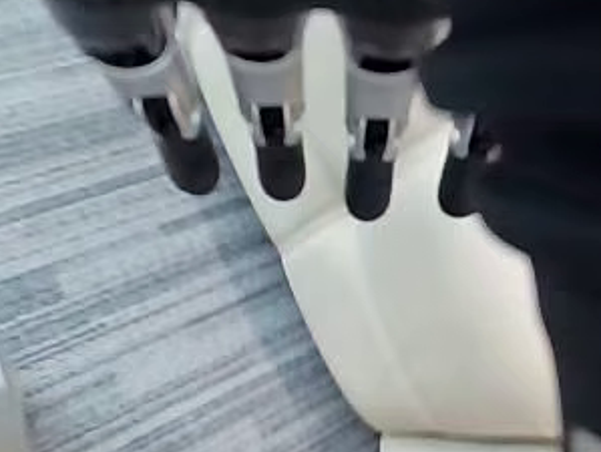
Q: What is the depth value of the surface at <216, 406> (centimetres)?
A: 58.4 centimetres.
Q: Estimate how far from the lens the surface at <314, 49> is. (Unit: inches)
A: 15.8 inches.
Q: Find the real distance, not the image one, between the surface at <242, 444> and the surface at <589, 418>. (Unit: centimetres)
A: 55.5 centimetres.
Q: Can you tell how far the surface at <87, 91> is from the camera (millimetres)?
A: 608 millimetres.
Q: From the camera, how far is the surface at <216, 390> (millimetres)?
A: 588 millimetres.
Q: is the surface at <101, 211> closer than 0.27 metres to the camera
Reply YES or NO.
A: NO.
